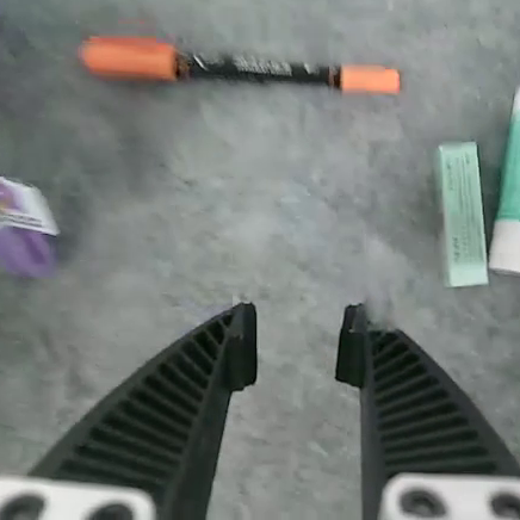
Operator: Does the left side of the frame lie nearer to the green eraser block at (458, 212) than the right side does?
Robot: no
Operator: If a marble started at the green eraser block at (458, 212) and rolled straight toward the right edge of the photo, would it cross the photo's centre line?
Robot: no
